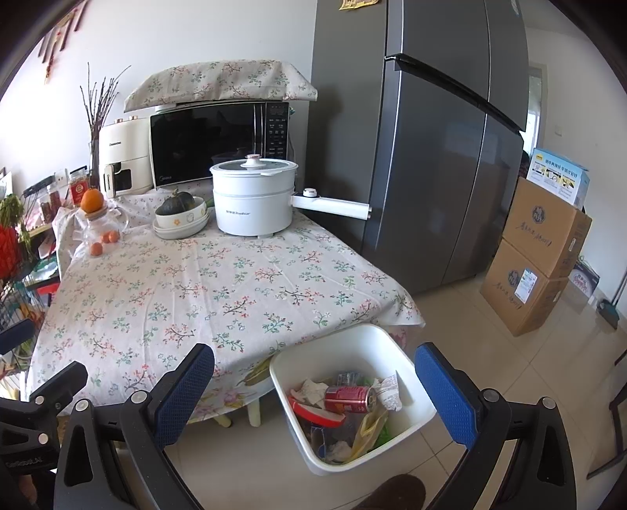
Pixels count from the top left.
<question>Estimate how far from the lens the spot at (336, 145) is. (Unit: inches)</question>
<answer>Roughly 29.8 in.</answer>
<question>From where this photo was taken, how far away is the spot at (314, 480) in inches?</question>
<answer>15.5 in.</answer>
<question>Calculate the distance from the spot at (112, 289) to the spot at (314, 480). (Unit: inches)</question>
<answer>The distance is about 24.1 in.</answer>
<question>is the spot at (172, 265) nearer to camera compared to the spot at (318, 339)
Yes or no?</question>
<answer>no</answer>
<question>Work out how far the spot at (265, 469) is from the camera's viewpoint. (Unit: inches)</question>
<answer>16.0 in.</answer>
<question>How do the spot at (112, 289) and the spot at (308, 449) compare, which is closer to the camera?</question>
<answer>The spot at (308, 449) is nearer the lens.</answer>
